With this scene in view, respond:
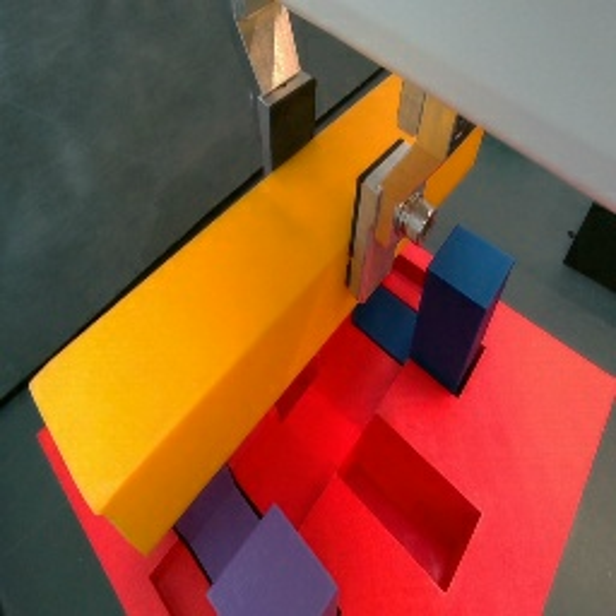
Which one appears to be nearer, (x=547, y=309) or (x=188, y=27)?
(x=547, y=309)

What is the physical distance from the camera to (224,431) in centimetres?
11.1

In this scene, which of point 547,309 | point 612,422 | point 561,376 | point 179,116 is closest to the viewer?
point 561,376

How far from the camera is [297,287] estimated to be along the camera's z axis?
0.12 meters

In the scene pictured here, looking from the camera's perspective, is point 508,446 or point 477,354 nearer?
point 508,446

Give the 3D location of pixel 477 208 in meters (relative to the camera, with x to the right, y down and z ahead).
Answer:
(0.169, -0.073, 0.357)

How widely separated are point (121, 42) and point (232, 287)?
12.10 inches

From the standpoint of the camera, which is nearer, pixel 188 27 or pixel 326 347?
pixel 326 347

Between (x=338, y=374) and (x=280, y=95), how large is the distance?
135 mm

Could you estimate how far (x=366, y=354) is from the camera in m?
0.23

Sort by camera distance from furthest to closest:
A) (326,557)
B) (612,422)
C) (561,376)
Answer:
1. (612,422)
2. (561,376)
3. (326,557)

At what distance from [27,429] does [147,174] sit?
0.591 ft

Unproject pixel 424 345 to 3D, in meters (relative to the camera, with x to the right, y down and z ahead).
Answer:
(0.067, 0.014, 0.204)

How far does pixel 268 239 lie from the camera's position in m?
0.12

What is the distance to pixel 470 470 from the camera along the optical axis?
0.19 m

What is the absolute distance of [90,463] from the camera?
86 mm

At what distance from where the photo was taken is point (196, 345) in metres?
0.10

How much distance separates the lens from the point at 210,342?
4.03 inches

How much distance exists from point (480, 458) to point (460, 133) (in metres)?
0.14

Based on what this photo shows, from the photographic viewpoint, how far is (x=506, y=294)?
30.5 centimetres

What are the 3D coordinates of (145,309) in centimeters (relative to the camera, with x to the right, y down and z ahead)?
(-4.4, 0.0, 10.6)

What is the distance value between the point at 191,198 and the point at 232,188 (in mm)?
43

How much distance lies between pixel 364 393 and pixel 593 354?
0.608ft
